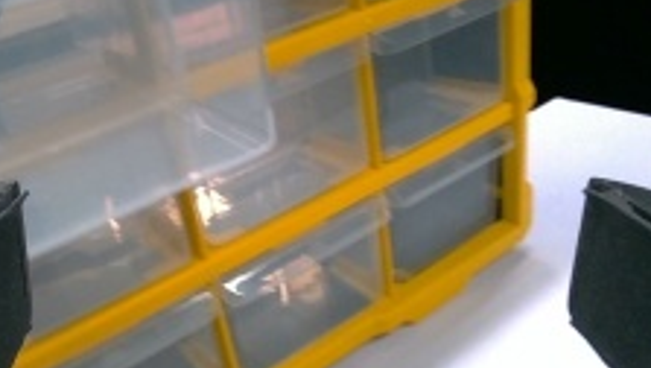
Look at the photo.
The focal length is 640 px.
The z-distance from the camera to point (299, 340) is 385 millimetres.
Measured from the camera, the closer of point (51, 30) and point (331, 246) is point (51, 30).
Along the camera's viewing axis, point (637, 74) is 1194 millimetres out.
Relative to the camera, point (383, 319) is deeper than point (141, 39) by 252 millimetres.
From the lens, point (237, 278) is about 329 millimetres away.
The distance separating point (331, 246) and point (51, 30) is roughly 238 millimetres.
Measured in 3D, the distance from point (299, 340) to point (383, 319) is 60 millimetres.
